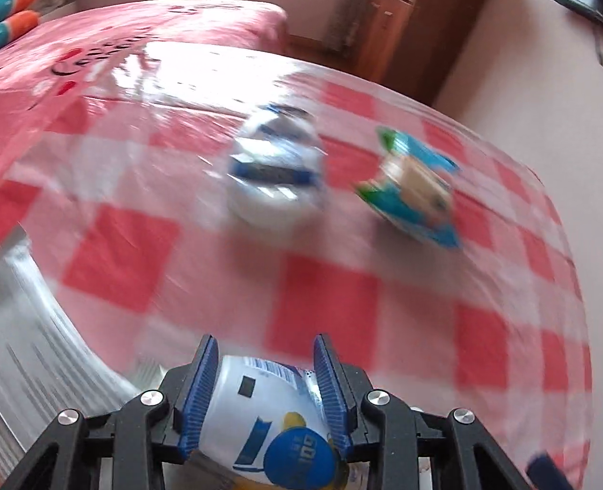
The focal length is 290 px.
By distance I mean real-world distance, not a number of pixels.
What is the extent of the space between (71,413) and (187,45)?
14.73 inches

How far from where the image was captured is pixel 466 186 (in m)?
0.24

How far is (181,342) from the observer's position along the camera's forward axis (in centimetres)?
11.8

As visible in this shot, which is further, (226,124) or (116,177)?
(226,124)

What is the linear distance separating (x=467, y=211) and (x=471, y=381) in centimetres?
14.1

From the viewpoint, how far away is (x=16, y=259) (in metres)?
0.09

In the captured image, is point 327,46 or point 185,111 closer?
point 185,111

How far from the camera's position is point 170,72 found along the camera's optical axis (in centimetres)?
23.3

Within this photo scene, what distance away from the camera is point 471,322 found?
0.16m

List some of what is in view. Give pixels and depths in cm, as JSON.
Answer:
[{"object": "white bottle", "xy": [265, 410], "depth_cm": 8.5}]

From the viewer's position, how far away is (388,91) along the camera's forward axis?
30.6 cm

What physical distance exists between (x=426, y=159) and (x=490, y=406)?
0.551 feet

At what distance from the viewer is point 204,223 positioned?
15.3 cm

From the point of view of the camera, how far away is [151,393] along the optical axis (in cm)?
6.9

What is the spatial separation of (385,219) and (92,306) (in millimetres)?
180

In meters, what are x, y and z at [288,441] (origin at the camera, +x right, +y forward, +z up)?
(-0.002, 0.079, -0.063)

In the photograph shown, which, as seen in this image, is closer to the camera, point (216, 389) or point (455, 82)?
point (216, 389)

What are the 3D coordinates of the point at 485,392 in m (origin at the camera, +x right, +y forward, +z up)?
(0.120, 0.140, -0.088)
